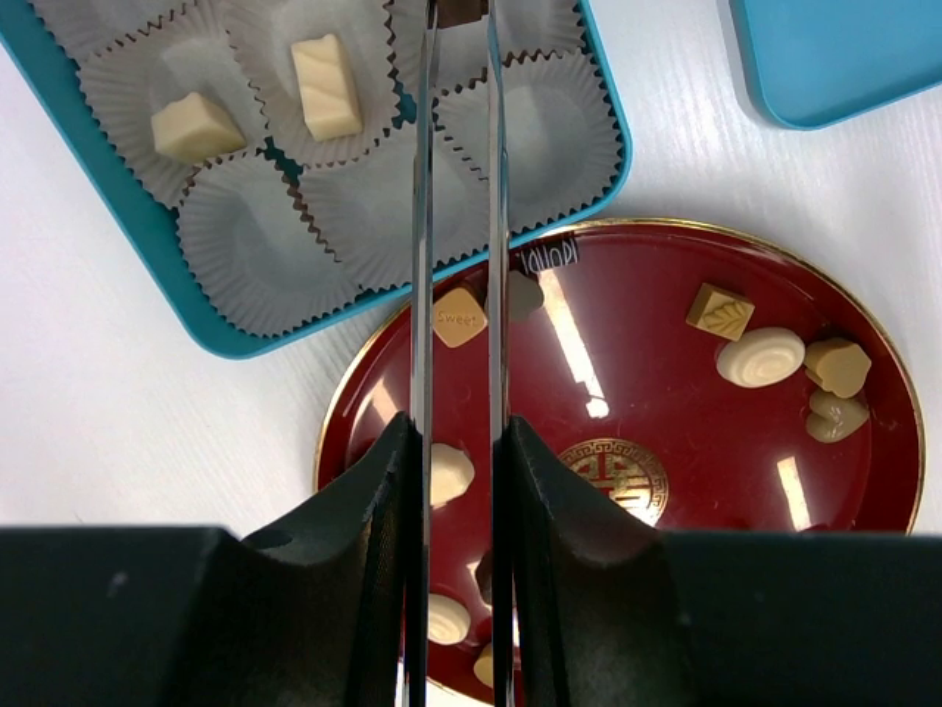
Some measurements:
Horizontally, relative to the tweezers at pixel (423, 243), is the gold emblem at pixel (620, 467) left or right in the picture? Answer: Right.
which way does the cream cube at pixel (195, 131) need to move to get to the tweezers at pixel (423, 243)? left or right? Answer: Right.
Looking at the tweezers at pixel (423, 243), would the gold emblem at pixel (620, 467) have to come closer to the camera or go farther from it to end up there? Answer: Closer.
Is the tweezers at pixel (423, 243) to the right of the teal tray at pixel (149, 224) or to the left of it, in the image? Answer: Right.
